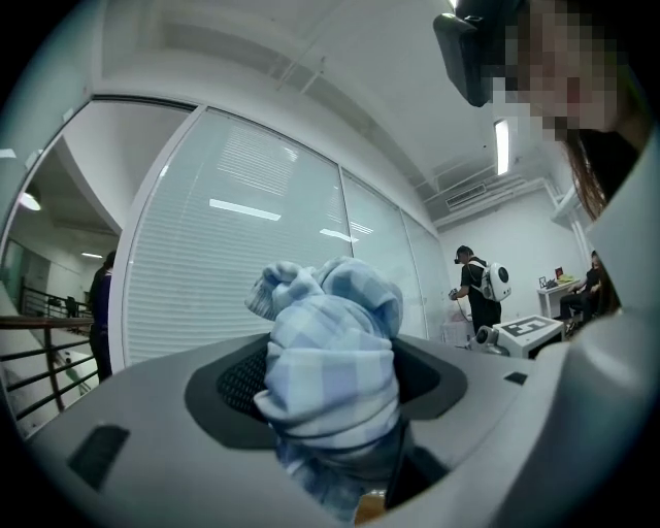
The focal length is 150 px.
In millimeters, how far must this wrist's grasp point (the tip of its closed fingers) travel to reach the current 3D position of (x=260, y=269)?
561

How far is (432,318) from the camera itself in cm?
162.4

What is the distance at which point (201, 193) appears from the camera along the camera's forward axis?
0.491 metres

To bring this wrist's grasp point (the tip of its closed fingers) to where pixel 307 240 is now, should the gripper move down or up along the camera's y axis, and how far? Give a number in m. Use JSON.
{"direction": "up", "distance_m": 0.162}

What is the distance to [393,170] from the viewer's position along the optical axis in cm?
225.9

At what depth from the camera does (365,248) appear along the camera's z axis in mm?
1106

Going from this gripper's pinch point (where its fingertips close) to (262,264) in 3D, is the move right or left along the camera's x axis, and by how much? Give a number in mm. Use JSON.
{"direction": "left", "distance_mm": 282}

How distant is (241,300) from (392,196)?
1.947m

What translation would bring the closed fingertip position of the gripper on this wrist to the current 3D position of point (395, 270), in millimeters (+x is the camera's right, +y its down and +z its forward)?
(565, 24, 1187)

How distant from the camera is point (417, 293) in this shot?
4.917 feet

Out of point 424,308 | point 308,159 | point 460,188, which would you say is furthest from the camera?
point 460,188

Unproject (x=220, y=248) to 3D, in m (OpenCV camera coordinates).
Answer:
(-0.407, -0.052, 0.508)

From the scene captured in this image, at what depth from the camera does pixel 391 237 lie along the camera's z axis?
1431 millimetres

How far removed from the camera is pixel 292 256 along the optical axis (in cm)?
70.7

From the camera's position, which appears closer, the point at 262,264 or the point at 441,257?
the point at 262,264

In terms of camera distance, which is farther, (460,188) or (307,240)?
(460,188)

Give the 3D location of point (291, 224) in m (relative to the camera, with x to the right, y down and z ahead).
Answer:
(-0.190, -0.187, 0.747)

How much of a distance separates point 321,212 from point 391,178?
67.43 inches

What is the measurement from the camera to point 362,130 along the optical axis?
1.808m

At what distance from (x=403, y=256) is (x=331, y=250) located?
0.973m

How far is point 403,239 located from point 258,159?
5.078 ft

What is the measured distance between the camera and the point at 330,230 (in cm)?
92.1

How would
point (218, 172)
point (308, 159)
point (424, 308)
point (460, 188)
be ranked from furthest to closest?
1. point (460, 188)
2. point (424, 308)
3. point (308, 159)
4. point (218, 172)

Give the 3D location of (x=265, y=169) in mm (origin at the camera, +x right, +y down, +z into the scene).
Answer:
(-339, -489, 719)

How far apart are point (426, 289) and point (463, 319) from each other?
30.59 inches

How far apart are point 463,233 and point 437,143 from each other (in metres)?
2.061

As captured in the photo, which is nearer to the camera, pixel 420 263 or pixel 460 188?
pixel 420 263
